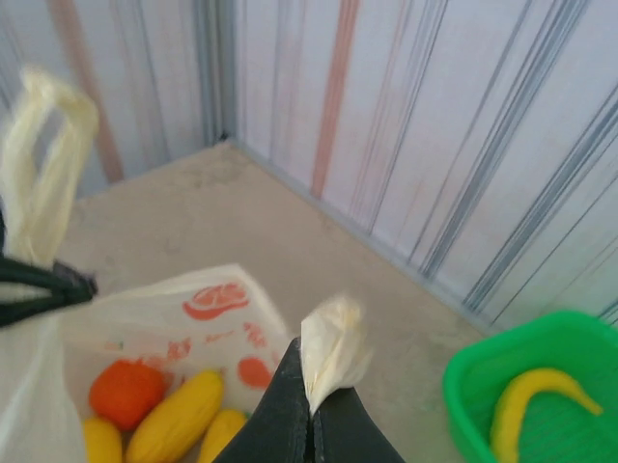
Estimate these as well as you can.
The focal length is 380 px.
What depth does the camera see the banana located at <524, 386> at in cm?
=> Roughly 46.4cm
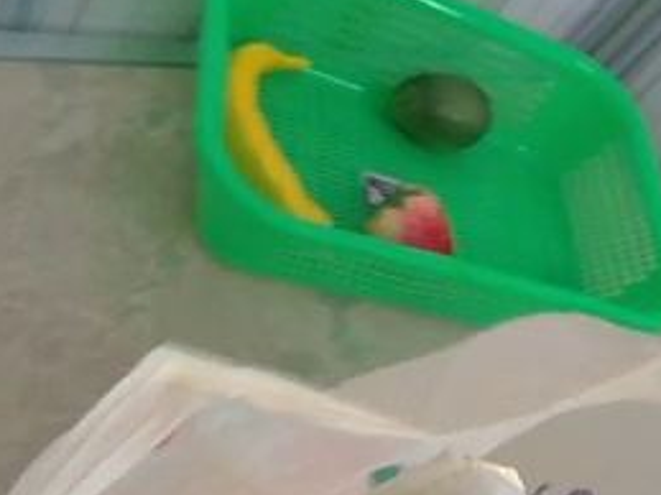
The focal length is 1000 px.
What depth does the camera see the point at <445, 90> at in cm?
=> Roughly 75.3cm
